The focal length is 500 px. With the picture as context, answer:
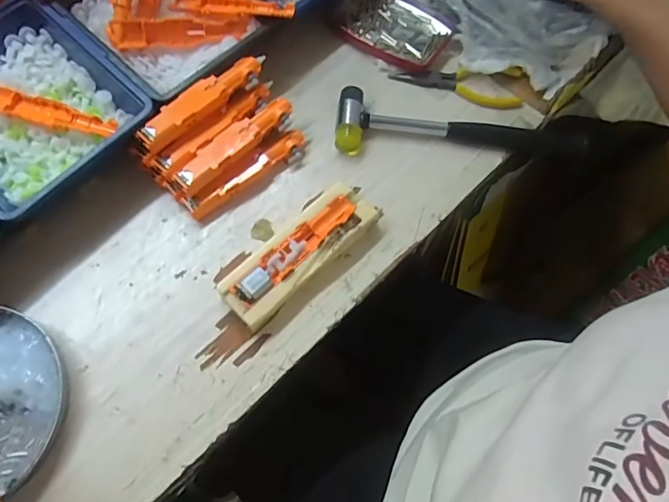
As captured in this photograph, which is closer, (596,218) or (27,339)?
(27,339)

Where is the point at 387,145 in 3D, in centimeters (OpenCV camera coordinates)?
(4.9, -9.9, 46.5)

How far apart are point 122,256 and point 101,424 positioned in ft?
0.430

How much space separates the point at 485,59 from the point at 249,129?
0.812 feet

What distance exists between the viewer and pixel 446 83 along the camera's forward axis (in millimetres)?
492

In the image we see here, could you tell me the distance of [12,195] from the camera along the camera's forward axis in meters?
0.389

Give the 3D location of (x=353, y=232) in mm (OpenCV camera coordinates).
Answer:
(15, -16, 410)

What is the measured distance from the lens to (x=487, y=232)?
2.941 feet

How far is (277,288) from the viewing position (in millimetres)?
391

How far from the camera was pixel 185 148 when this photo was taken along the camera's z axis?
0.410 metres

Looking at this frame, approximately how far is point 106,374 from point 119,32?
0.962ft

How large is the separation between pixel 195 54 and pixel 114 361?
0.906 ft

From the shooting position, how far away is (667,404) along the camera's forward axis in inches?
8.90

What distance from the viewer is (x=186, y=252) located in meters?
0.420

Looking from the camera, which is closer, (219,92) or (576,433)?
(576,433)

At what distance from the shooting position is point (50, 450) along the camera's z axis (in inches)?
14.45

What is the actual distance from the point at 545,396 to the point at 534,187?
0.534m

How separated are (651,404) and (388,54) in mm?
383

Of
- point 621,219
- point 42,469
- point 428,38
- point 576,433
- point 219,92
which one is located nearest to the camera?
point 576,433

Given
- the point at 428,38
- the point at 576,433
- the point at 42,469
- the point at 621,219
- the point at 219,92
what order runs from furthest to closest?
the point at 621,219, the point at 428,38, the point at 219,92, the point at 42,469, the point at 576,433

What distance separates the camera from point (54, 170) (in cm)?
40.1

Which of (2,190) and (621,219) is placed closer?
(2,190)

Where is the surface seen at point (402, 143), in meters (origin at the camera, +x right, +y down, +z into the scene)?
(0.063, -0.102, 0.467)
